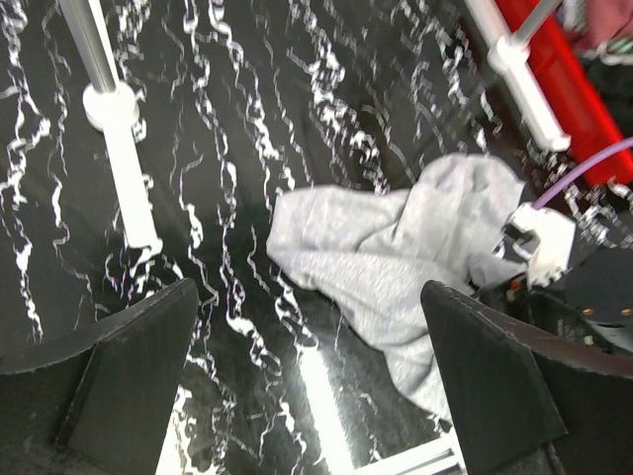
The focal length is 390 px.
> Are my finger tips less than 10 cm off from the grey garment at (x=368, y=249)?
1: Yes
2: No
2
